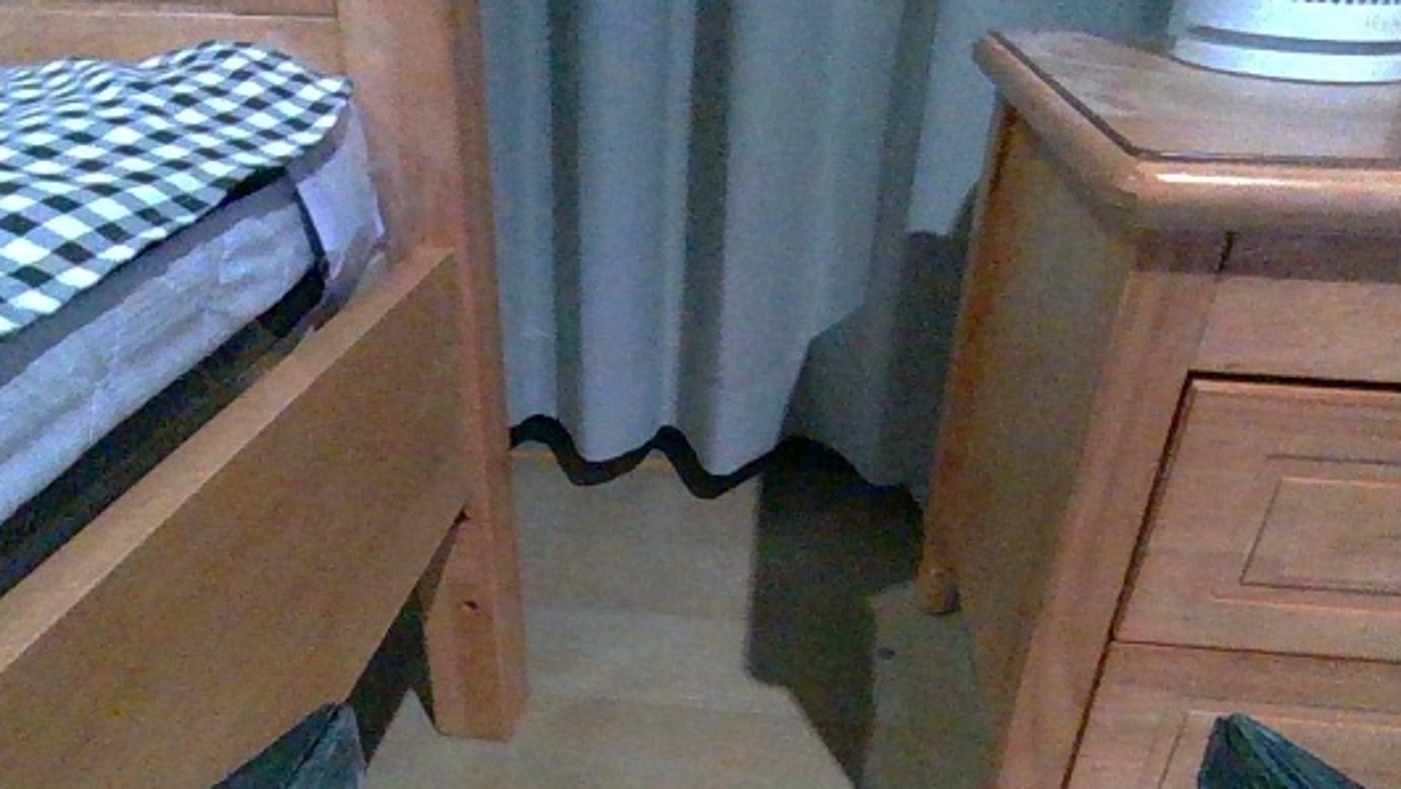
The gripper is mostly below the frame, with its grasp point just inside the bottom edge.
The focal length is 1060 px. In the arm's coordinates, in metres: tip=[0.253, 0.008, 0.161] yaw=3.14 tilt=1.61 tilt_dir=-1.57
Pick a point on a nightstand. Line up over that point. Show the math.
Nightstand: pixel (1077, 410)
Where the gripper would land: below the image
Error right in the image ≈ 0.180 m
Error up in the image ≈ 0.382 m
Image right, in the arm's axes = (cos(yaw), sin(yaw)) = (cos(3.14), sin(3.14)) = (-1.000, 0.002)
Image up, in the arm's axes = (-sin(yaw), cos(yaw)) = (-0.002, -1.000)
Move = error right × image right + error up × image up = 0.180 × (-1.000, 0.002) + 0.382 × (-0.002, -1.000) = (-0.181, -0.382) m
Goal = tip + move = (0.253, 0.008) + (-0.181, -0.382) = (0.072, -0.374) m
Length of the move = √((-0.181)² + (-0.382)²) = 0.423 m
Already lined up (within 0.02 m)? 0.423 ≥ 0.02, so no
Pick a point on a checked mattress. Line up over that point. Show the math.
Checked mattress: pixel (25, 172)
Where the gripper would land: below the image
Error right in the image ≈ -0.242 m
Error up in the image ≈ 0.309 m
Image right, in the arm's axes = (cos(yaw), sin(yaw)) = (cos(3.14), sin(3.14)) = (-1.000, 0.002)
Image up, in the arm's axes = (-sin(yaw), cos(yaw)) = (-0.002, -1.000)
Move = error right × image right + error up × image up = -0.242 × (-1.000, 0.002) + 0.309 × (-0.002, -1.000) = (0.241, -0.309) m
Goal = tip + move = (0.253, 0.008) + (0.241, -0.309) = (0.494, -0.301) m
Length of the move = √(0.241² + (-0.309)²) = 0.392 m
Already lined up (within 0.02 m)? 0.392 ≥ 0.02, so no
